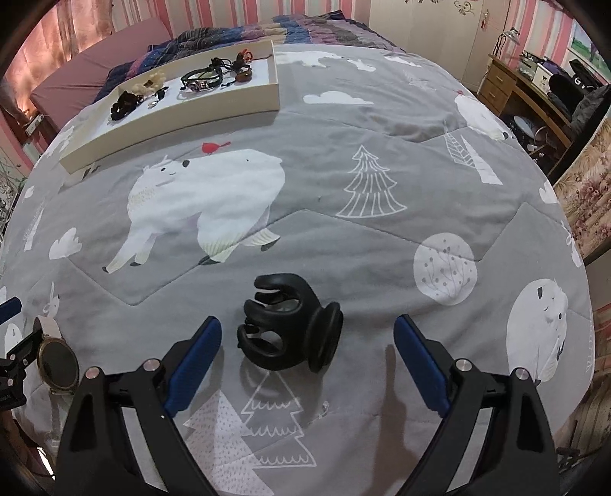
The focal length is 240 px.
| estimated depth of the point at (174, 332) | 12 cm. |
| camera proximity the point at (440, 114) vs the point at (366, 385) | The point at (366, 385). |
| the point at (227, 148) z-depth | 19 cm. |
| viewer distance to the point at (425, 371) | 8 cm. |
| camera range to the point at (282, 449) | 9 cm. |
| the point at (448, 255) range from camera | 15 cm. |
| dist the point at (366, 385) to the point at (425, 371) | 5 cm. |
